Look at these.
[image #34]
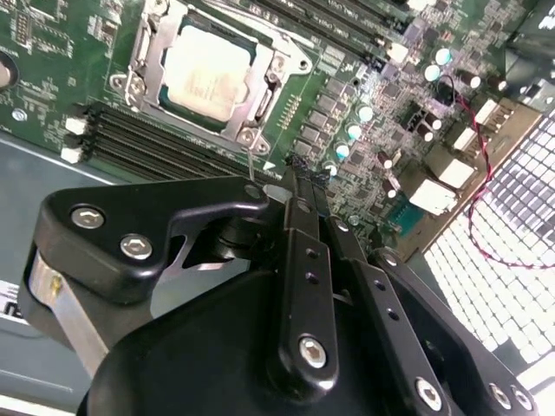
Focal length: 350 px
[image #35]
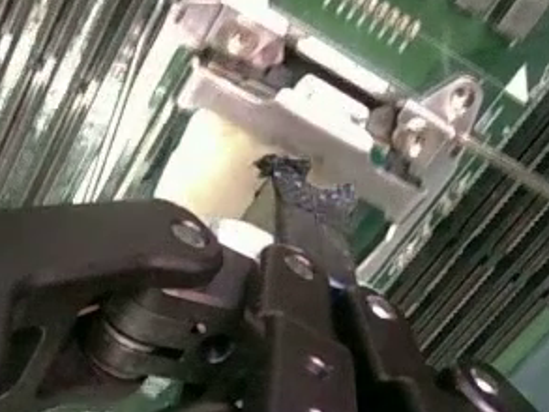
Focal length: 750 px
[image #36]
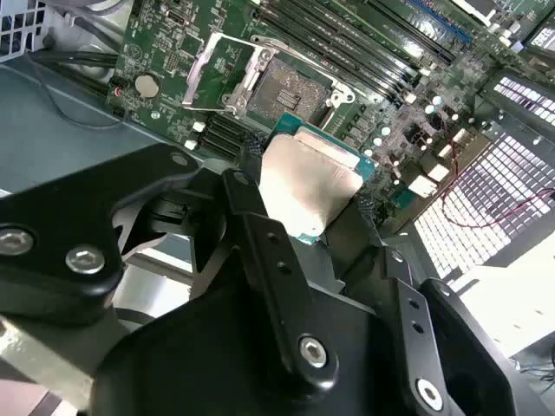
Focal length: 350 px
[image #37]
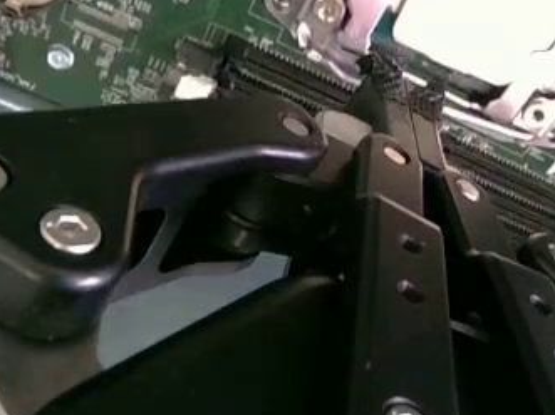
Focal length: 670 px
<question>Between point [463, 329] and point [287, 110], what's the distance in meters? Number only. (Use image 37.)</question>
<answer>0.047</answer>
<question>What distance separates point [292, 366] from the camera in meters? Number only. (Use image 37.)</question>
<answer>0.075</answer>
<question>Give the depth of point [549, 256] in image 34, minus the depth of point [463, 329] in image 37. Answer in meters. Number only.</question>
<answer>0.050</answer>
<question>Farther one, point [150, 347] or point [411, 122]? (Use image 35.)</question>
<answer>point [411, 122]</answer>
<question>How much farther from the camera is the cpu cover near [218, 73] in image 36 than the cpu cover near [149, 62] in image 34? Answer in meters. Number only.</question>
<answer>0.106</answer>
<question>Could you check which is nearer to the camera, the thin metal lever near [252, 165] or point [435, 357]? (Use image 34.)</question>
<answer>point [435, 357]</answer>
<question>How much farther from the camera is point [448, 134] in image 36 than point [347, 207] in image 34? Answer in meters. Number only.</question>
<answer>0.072</answer>
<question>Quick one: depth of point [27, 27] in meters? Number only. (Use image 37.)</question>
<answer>0.198</answer>
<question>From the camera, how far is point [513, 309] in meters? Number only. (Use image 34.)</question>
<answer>0.147</answer>
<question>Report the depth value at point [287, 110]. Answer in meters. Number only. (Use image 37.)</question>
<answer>0.115</answer>
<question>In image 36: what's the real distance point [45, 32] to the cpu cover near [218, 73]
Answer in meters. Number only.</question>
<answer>0.149</answer>
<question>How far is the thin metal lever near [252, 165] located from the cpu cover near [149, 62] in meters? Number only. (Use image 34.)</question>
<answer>0.084</answer>
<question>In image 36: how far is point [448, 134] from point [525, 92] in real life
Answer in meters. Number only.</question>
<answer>0.069</answer>
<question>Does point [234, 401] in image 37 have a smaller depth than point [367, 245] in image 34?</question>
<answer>yes</answer>
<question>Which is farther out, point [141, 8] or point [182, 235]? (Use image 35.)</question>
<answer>point [141, 8]</answer>
